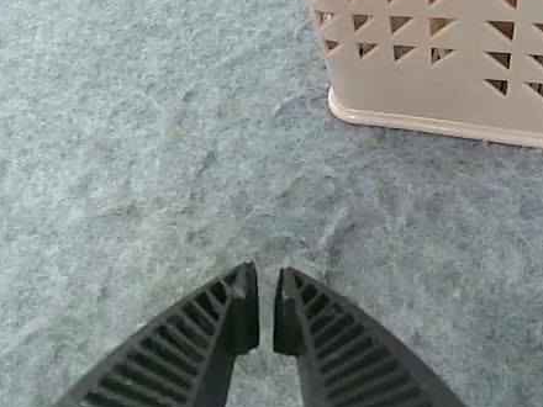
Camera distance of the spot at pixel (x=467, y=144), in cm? Somewhere near 25.4 cm.
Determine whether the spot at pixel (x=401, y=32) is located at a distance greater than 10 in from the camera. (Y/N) N.
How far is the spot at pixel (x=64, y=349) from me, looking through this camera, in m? 0.255 m from the camera.
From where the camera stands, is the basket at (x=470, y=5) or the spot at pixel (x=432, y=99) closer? The basket at (x=470, y=5) is nearer the lens.
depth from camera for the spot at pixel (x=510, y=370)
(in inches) The depth is 7.9 in.
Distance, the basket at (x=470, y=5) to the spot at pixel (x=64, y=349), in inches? It comes to 8.7 in.
